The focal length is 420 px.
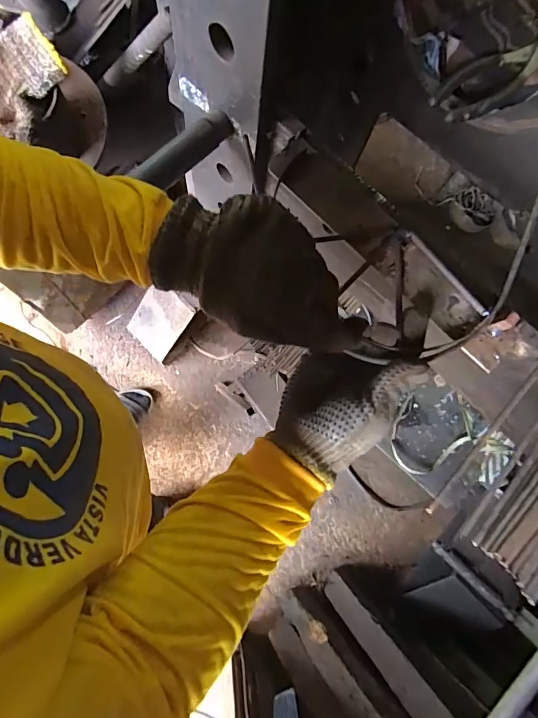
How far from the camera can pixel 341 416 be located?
1.121 feet

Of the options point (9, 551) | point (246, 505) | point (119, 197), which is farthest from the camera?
point (246, 505)

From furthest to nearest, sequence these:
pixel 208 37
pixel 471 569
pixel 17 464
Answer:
pixel 471 569 → pixel 208 37 → pixel 17 464

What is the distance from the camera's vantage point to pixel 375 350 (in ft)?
1.219

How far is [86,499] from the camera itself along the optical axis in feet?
0.937

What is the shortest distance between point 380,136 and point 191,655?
1654mm

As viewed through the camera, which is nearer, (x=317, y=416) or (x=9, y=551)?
(x=9, y=551)

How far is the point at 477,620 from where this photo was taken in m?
1.100

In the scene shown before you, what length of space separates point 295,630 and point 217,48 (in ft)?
4.113

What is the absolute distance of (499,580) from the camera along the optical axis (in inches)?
33.68

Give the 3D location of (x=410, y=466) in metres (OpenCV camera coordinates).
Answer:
(0.297, 0.227, 0.921)

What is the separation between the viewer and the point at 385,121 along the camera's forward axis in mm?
1521

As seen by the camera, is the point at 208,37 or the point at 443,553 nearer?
the point at 208,37

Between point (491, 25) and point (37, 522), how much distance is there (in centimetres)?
59.2

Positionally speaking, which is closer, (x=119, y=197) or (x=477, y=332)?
(x=119, y=197)

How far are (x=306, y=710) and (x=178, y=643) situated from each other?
0.930m

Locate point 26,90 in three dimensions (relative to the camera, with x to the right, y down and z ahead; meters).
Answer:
(-0.263, -0.290, 0.420)

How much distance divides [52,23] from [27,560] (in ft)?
2.132

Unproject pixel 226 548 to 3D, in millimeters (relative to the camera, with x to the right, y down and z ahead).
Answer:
(-33, 140, 313)

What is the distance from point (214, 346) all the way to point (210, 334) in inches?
1.61

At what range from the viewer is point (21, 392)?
275 millimetres

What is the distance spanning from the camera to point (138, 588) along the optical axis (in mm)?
294

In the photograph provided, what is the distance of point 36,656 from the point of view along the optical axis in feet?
0.638
